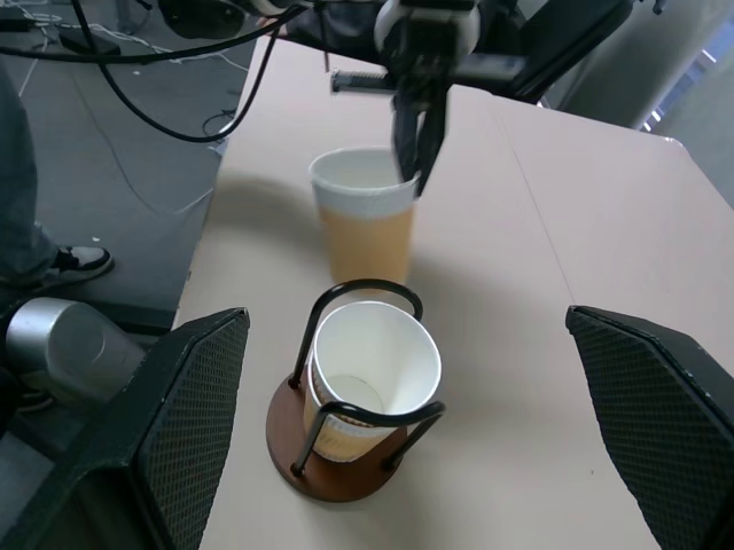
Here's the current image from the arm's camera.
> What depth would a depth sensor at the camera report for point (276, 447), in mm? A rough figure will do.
About 305 millimetres.
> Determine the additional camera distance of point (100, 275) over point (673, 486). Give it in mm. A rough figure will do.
About 1127 millimetres.
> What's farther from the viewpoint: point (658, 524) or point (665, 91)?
Point (665, 91).
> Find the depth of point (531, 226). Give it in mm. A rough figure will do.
About 551 millimetres.
